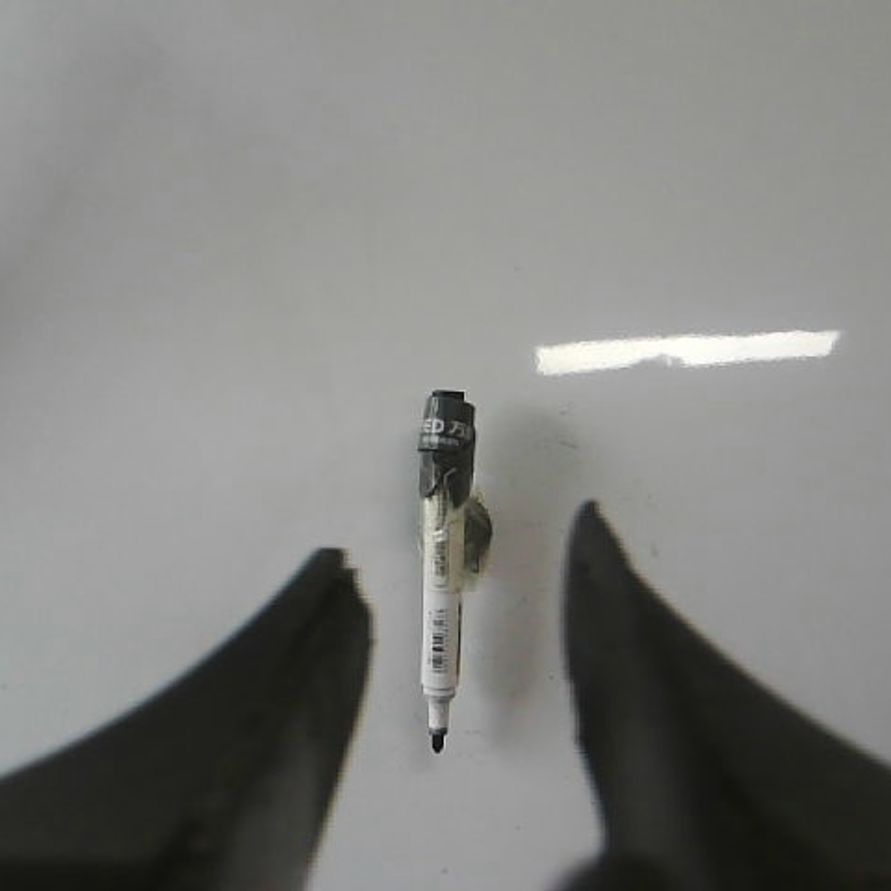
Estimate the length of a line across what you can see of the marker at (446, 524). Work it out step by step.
True span ≈ 13.1 cm
Opposite edges: (446, 390), (446, 732)
Span in the image = 732 - 390 = 342 px
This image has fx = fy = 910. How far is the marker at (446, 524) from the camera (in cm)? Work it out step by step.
Distance from the camera = focal length * true span / span in the image = 910 * 13.1 / 342 = 34.9 cm
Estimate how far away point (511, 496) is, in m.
0.37
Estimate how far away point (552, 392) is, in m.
0.37
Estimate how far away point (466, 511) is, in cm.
34.5
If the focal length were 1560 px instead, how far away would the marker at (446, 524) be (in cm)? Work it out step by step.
Distance from the camera = focal length * true span / span in the image = 1560 * 13.1 / 342 = 59.8 cm
